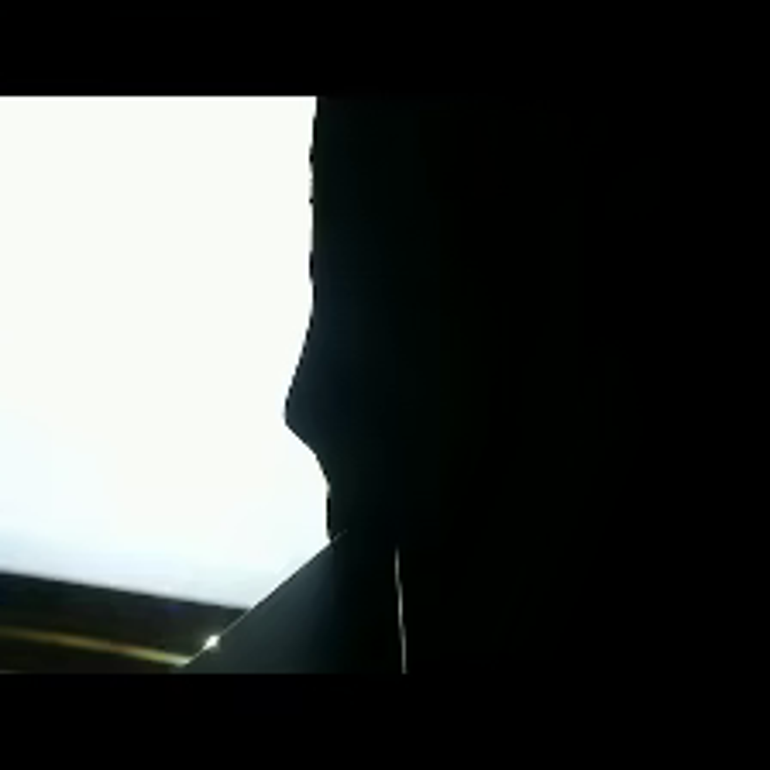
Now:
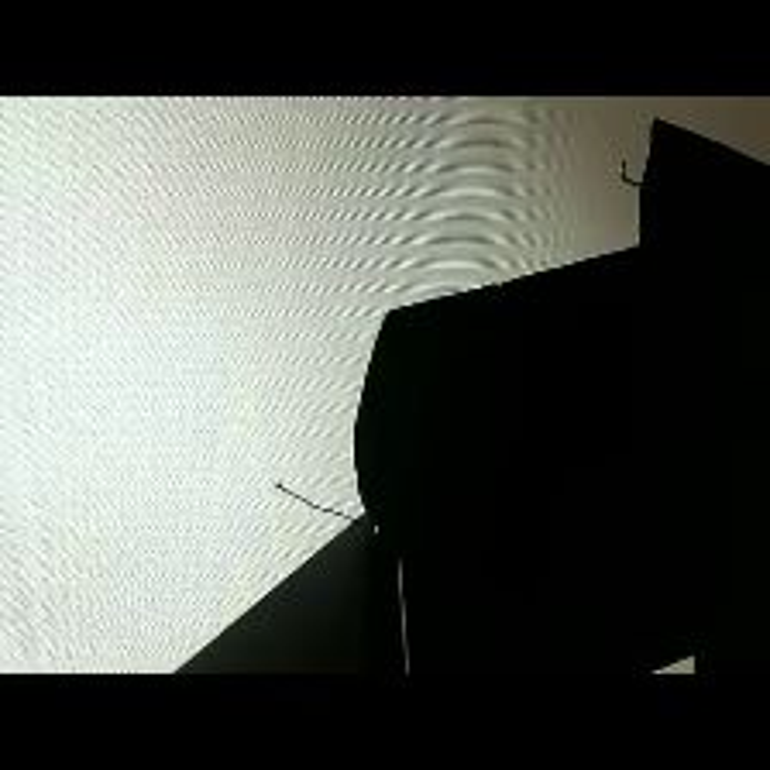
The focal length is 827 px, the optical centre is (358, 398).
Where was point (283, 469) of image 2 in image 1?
out of view
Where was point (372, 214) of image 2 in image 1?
out of view
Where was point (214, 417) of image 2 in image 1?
out of view
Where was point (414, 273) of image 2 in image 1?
out of view
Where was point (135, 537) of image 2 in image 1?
out of view
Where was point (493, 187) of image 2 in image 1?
out of view
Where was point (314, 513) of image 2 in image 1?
out of view
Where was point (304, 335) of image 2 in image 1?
out of view
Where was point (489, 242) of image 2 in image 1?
out of view
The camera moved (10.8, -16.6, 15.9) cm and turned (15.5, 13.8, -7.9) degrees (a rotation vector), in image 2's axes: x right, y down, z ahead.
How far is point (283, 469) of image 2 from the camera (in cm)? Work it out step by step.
Match in image 1: out of view, so can't triangulate
Estimated depth ≈ 17.2 cm
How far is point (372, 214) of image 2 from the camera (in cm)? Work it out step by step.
Match in image 1: out of view, so can't triangulate
Estimated depth ≈ 17.7 cm
